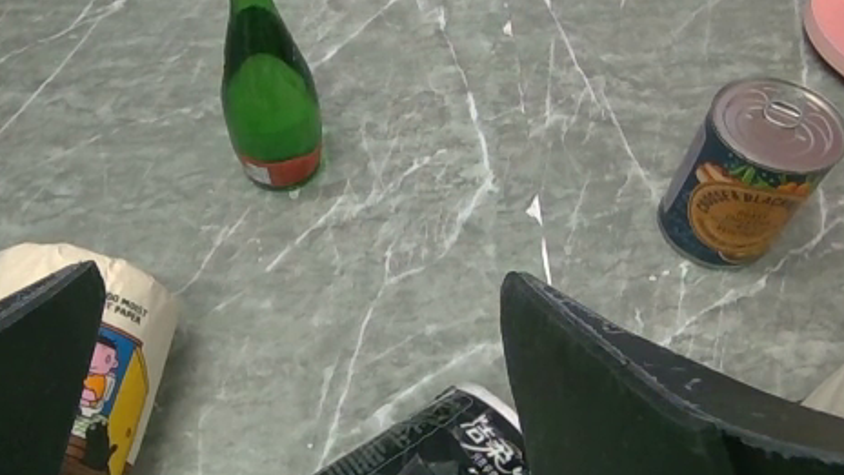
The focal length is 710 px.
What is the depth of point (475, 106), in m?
0.576
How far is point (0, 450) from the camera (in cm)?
10.5
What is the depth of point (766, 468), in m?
0.059
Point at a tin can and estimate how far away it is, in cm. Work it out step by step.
Pixel: (752, 175)
Edge pixels: (678, 251), (808, 89)
Size in pixels = √((808 − 678)² + (251 − 89)²) = 208 px
Physical size ≈ 12.6 cm
Distance = focal length × physical size ÷ size in pixels = 710 × 12.6 ÷ 208 = 43.0 cm
